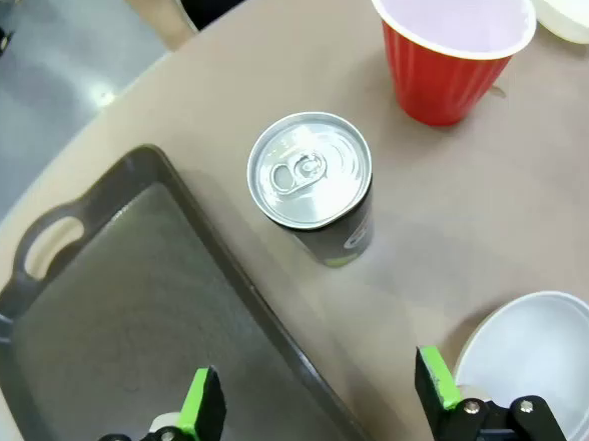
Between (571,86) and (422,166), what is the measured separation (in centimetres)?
16.9

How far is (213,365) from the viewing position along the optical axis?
0.237m

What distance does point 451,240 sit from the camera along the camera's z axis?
23.0 cm

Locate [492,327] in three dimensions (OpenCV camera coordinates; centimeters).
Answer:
(11.8, 6.4, 18.9)

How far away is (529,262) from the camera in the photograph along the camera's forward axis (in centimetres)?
21.6

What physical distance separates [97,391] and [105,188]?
0.558 feet

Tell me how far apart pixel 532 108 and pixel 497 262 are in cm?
13.1

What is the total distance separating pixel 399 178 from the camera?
0.246 m

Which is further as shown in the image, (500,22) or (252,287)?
(252,287)

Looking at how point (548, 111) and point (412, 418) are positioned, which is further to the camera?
point (548, 111)

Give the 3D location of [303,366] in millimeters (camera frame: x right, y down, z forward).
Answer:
(5, 95, 223)

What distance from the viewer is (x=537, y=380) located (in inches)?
7.69

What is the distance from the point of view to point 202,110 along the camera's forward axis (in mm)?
288

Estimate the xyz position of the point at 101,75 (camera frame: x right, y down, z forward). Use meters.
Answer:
(-0.903, -0.682, 1.442)

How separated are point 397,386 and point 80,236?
0.274 meters

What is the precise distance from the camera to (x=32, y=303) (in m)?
0.278

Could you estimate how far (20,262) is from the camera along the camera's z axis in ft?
0.877

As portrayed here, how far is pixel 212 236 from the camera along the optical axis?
23.4cm

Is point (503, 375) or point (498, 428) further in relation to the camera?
point (503, 375)

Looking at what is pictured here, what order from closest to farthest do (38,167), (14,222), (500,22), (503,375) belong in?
(500,22) < (503,375) < (14,222) < (38,167)

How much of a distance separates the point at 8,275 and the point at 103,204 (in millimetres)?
168

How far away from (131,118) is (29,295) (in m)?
0.196

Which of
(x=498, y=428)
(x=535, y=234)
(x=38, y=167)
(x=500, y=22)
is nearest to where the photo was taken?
(x=498, y=428)
